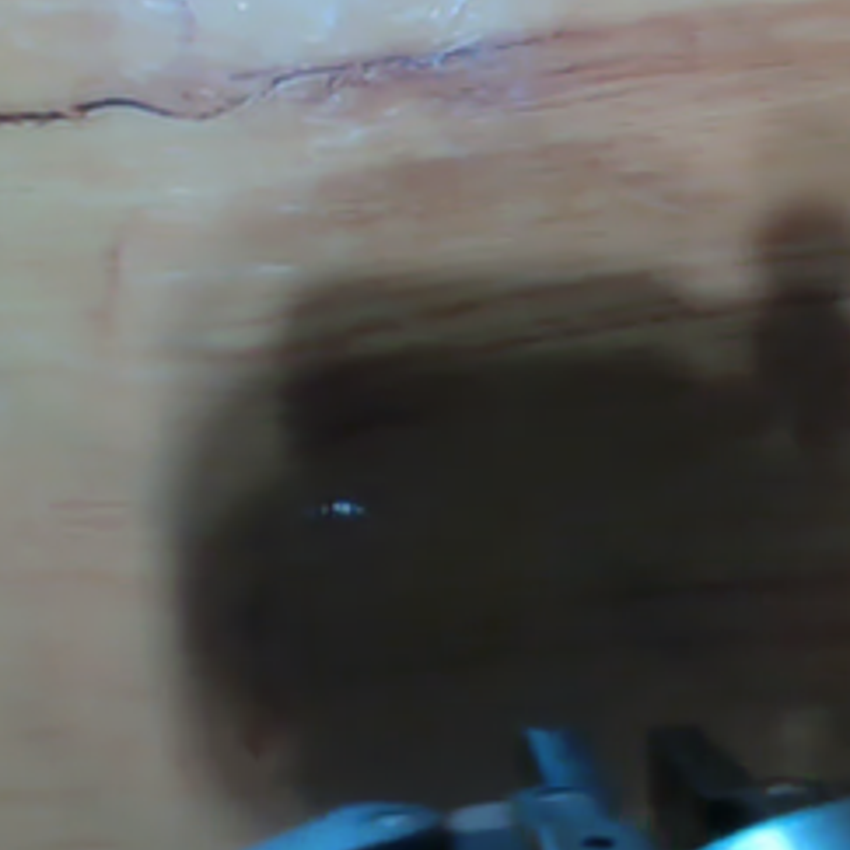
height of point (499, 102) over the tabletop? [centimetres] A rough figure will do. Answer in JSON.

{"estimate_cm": 0}

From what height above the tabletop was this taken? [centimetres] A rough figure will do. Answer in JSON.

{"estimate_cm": 41}

